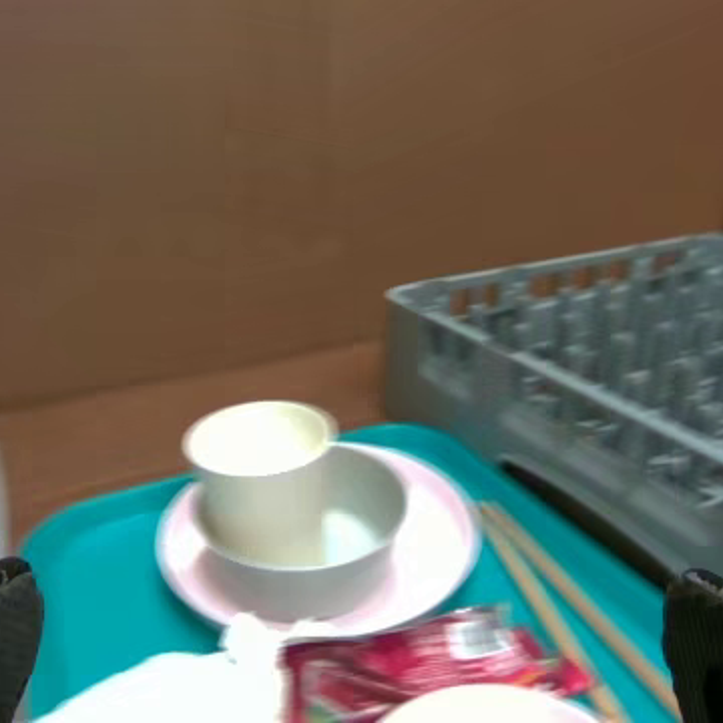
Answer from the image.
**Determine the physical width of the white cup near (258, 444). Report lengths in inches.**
2.5 inches, roughly.

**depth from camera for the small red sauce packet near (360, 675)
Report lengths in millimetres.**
That's 275 millimetres.

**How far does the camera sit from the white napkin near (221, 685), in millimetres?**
Somewhere near 273 millimetres.

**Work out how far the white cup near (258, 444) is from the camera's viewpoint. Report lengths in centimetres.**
Close to 35.0 centimetres.

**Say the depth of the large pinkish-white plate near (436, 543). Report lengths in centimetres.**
Maybe 38.7 centimetres.

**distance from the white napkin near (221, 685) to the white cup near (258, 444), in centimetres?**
About 12.0 centimetres apart.

